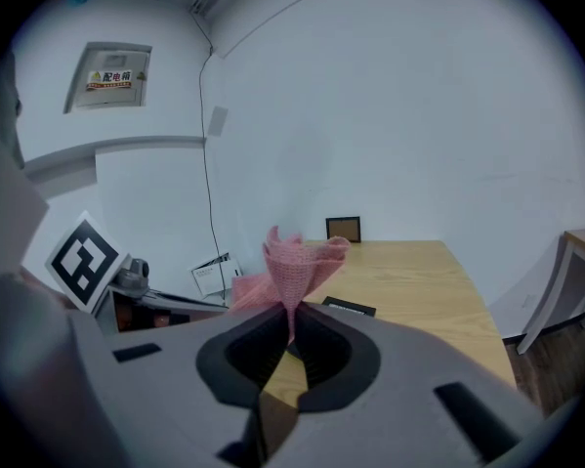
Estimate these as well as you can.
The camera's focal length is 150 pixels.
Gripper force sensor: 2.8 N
Operator: How far from the camera would you say the cloth at 295,261 is? Roughly is fine. Reply in plain English.
Robot: In this image, the depth of the cloth at 295,261 is roughly 9 centimeters.
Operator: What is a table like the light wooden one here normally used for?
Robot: Putting things on
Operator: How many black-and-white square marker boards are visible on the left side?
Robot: One
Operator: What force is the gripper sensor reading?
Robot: 2.8 N
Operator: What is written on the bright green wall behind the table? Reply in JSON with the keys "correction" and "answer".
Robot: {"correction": "The wall behind the table is white, not bright green.", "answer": null}
Operator: Checking: how far is the cloth at 295,261 from the point at 190,120? Roughly is fine. Reply in plain English.
Robot: The cloth at 295,261 and the point at 190,120 are 116 centimeters apart.
Operator: Next: the point at 190,120 or the point at 366,349, which is closer to the camera? Reply in plain English.
Robot: The point at 190,120 and the point at 366,349 differ in depth, and the closer of them is the point at 366,349.
